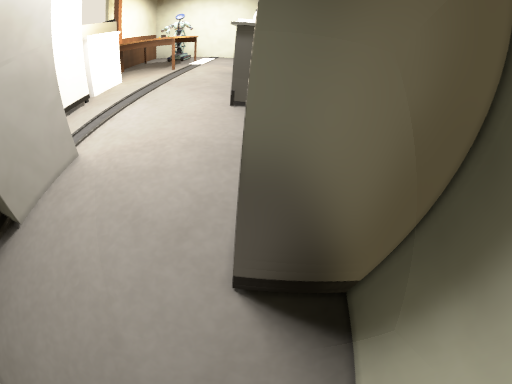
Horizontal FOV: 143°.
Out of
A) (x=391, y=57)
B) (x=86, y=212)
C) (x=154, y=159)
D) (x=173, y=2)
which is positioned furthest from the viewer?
(x=173, y=2)

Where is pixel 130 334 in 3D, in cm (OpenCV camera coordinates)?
(-42.2, 48.0, 48.0)

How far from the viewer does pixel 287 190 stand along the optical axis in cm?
35.1

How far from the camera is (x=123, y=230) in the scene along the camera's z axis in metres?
0.781

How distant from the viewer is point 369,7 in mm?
146

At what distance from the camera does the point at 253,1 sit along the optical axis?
14.144ft

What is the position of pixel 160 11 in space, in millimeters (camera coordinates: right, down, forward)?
(-3151, -5956, 4361)

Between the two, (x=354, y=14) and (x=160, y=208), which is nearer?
(x=354, y=14)

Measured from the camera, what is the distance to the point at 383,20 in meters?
0.154

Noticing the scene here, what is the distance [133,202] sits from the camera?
2.979 feet

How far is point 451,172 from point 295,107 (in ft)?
1.210

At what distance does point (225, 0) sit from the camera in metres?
4.285

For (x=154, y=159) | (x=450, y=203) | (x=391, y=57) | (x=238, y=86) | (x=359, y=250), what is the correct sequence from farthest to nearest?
1. (x=238, y=86)
2. (x=154, y=159)
3. (x=359, y=250)
4. (x=450, y=203)
5. (x=391, y=57)

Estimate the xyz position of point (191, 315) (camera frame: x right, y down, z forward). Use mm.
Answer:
(-218, 417, 582)

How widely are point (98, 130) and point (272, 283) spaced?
191.3cm

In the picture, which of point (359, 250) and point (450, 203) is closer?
point (450, 203)

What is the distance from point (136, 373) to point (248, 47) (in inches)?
89.70

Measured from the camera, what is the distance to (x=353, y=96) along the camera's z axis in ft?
0.761

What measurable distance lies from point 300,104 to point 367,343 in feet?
2.318

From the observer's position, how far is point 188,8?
4.405 metres

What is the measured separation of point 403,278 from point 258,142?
0.506m

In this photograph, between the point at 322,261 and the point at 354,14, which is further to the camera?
the point at 322,261

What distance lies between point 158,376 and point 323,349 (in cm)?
55.0
